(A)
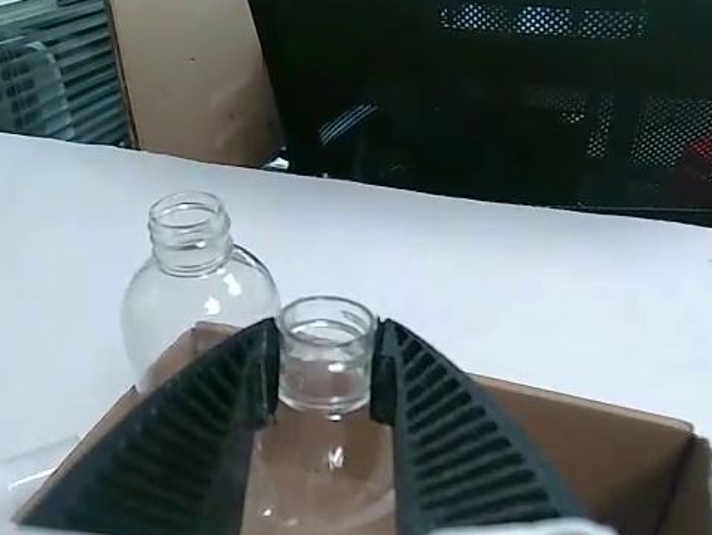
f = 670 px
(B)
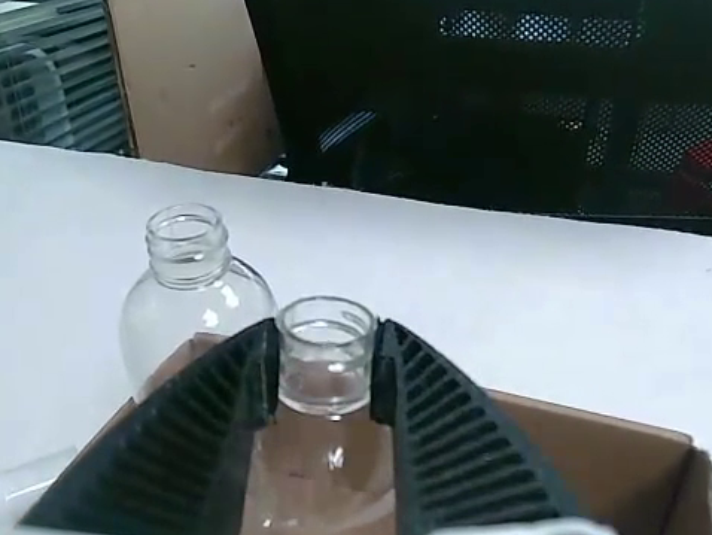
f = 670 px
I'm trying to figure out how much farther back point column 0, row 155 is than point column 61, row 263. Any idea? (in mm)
133
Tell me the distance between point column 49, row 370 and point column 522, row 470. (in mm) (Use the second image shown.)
305
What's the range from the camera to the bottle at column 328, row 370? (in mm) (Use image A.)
134
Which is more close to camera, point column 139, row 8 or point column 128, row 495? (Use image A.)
point column 128, row 495
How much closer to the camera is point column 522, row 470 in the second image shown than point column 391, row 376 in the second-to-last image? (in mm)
32
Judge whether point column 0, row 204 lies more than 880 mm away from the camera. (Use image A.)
No
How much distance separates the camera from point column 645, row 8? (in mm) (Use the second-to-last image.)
549
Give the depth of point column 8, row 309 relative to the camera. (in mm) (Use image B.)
387
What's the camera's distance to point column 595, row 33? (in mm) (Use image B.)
577
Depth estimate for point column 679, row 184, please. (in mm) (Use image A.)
648
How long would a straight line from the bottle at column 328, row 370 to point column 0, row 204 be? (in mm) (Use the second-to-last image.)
432
